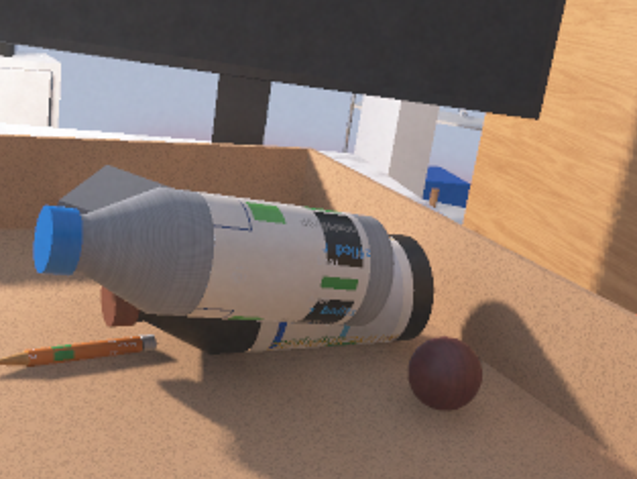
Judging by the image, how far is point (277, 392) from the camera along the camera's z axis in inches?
18.09

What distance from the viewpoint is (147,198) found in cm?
38.7

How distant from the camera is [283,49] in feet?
2.893

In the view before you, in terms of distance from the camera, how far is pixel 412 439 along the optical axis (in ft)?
1.423

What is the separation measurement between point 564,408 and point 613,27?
0.603 m

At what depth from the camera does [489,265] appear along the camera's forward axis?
538mm

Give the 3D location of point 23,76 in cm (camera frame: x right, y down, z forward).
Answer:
(-66.3, -36.6, 191.3)

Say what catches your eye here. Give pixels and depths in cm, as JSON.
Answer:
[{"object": "bottle", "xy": [224, 257], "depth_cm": 38.7}, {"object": "pen", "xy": [80, 351], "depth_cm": 45.5}, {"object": "ball", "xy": [444, 374], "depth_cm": 44.8}]

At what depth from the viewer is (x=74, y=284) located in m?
0.561

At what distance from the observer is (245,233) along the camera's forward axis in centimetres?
39.5

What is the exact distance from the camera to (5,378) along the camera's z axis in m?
0.428

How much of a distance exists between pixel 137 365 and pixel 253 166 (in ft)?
0.971

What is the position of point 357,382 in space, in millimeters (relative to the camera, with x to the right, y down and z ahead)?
(22, 81, 486)
